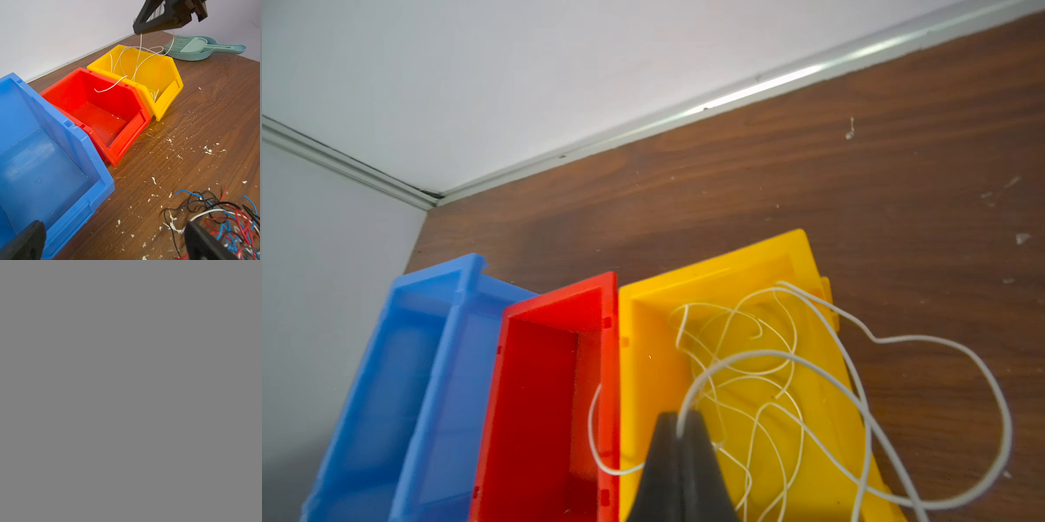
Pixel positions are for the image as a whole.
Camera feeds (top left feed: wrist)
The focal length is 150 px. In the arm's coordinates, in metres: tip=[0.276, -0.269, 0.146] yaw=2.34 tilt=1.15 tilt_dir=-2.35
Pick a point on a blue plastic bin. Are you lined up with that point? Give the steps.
Blue plastic bin: pixel (16, 157)
Going straight down, the gripper lands at: (117, 247)
Gap right in the image ≈ -0.195 m
Gap up in the image ≈ 0.138 m
Image right, in the arm's axes = (cos(yaw), sin(yaw)) = (cos(2.34), sin(2.34)) = (-0.696, 0.718)
Image up, in the arm's axes = (-sin(yaw), cos(yaw)) = (-0.718, -0.696)
Move = gap right × image right + gap up × image up = -0.195 × (-0.696, 0.718) + 0.138 × (-0.718, -0.696) = (0.037, -0.236) m
New position = tip + move = (0.276, -0.269) + (0.037, -0.236) = (0.313, -0.505) m
Length of the move = √(0.037² + (-0.236)²) = 0.239 m
Lined up (within 0.02 m)? 0.239 ≥ 0.02, so no
